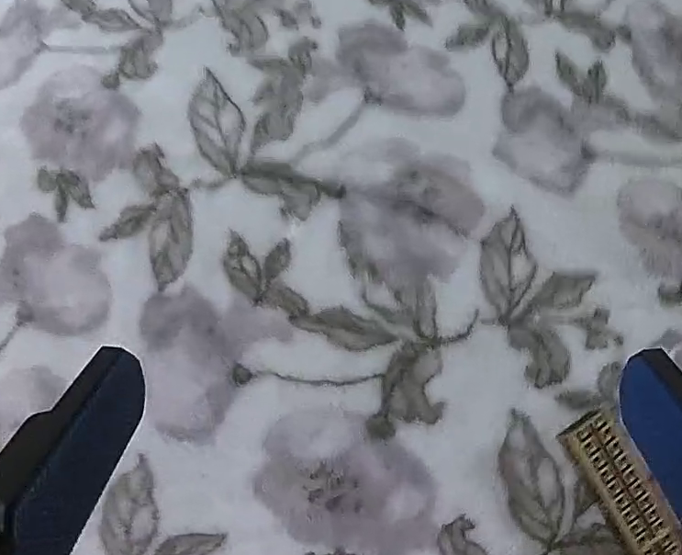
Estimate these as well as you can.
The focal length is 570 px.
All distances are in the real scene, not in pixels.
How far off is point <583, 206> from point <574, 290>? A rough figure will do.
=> 41 mm
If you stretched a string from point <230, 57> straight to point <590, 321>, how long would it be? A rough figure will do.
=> 212 mm
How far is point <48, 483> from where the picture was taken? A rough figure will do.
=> 75 mm
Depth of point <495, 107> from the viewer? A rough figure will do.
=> 255 mm
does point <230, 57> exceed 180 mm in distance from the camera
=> yes
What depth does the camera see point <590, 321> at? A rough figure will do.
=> 228 mm
